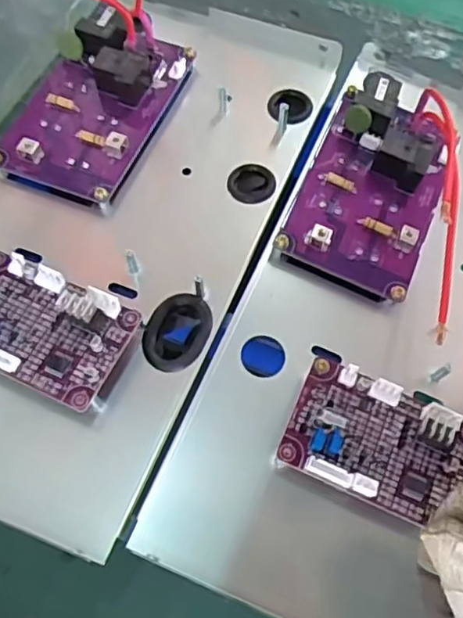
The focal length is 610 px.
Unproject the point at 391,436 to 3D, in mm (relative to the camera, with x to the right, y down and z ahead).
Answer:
(80, 64, 303)

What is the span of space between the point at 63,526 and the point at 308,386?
0.454ft

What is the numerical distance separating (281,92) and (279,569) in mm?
305

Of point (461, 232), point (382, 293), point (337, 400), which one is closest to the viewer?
point (337, 400)

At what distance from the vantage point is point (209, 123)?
41.9cm

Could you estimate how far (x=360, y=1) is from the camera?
613 millimetres

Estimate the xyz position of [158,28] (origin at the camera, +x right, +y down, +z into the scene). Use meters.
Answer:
(-0.054, -0.207, 0.462)

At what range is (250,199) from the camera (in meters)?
0.383

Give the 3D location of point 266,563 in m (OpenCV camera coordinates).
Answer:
(0.020, 0.148, 0.350)

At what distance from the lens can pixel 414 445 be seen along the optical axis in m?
0.303

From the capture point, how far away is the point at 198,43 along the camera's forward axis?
17.53 inches

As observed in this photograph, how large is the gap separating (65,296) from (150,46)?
0.217 m

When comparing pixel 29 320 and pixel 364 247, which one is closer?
pixel 29 320

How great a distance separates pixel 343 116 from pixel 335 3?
28.3 centimetres

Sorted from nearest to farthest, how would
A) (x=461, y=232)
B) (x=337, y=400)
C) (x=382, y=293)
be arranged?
(x=337, y=400)
(x=382, y=293)
(x=461, y=232)

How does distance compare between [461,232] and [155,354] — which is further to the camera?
[461,232]

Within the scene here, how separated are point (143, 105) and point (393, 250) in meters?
0.189

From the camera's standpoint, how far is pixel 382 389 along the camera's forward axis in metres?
0.308

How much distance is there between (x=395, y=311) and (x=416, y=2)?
42.7 cm

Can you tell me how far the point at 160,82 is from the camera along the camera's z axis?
1.374 ft

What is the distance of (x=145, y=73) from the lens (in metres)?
0.421

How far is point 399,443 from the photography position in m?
0.302

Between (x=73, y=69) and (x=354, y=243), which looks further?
(x=73, y=69)
